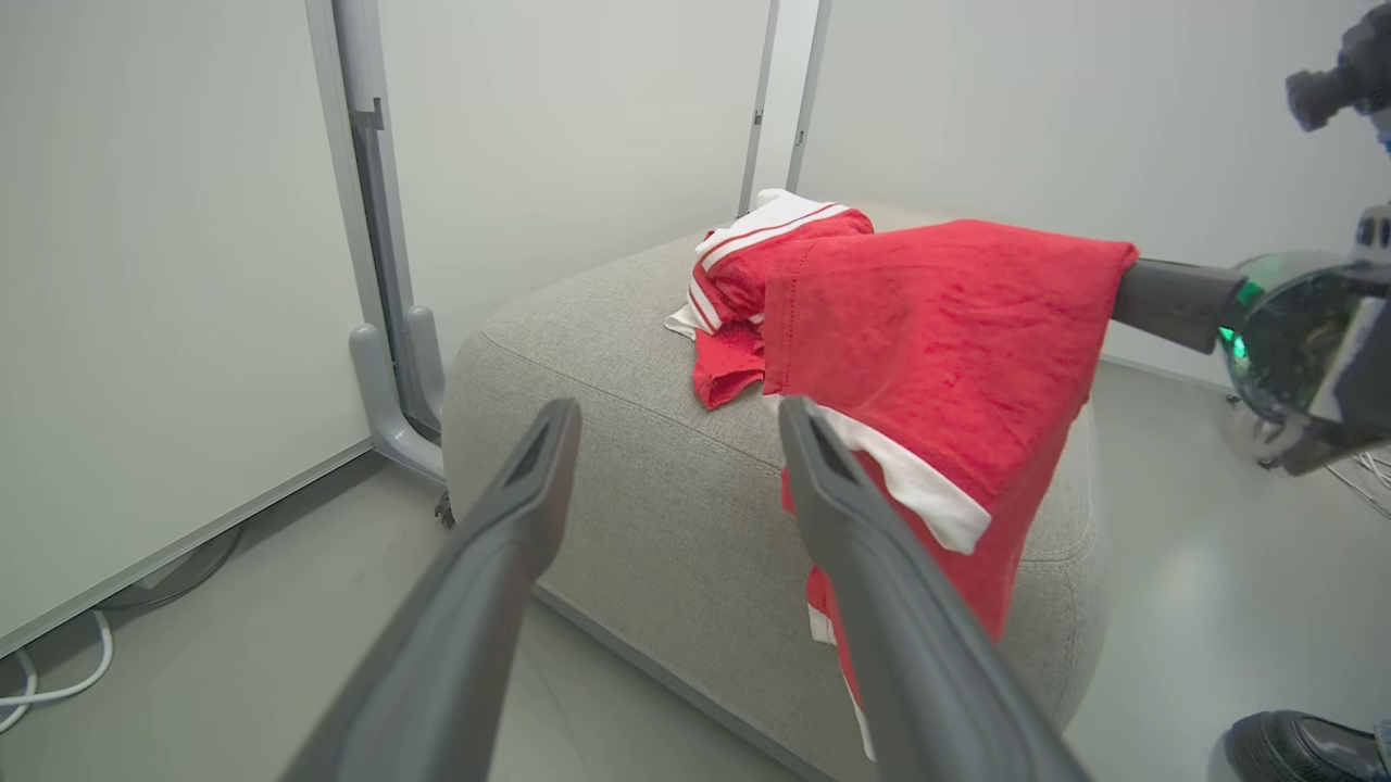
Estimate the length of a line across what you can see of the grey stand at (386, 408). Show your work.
Real span: about 20.0 cm
Edges: (350, 336), (419, 472)
Span in pixels = sqrt((419 - 350)^2 + (472 - 336)^2) = 153 px
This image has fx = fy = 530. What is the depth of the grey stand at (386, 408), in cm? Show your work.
Depth = focal length * real span / span in pixels = 530 * 20.0 / 153 = 69.3 cm
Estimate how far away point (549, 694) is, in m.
0.531
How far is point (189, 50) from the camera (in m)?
0.434
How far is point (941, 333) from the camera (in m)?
0.186
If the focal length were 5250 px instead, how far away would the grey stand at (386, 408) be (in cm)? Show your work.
Depth = focal length * real span / span in pixels = 5250 * 20.0 / 153 = 686.3 cm
